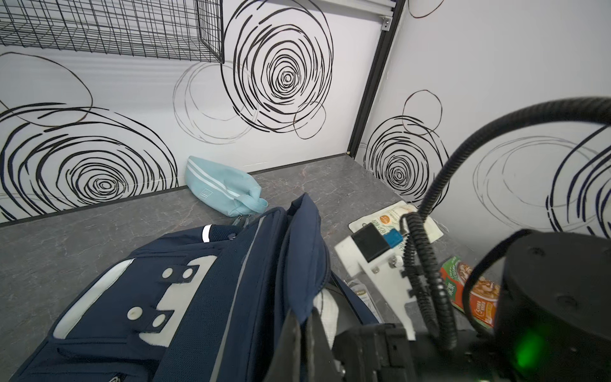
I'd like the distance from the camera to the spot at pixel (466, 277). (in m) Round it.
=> From the viewpoint of this photo, the spot at pixel (466, 277) is 0.46 m away.
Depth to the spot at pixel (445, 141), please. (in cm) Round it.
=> The depth of the spot at pixel (445, 141) is 58 cm.
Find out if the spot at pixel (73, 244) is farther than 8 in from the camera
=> yep
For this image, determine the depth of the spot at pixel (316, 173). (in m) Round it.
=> Seen from the camera, the spot at pixel (316, 173) lies at a depth of 0.69 m.
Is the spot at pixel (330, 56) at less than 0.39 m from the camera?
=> nope
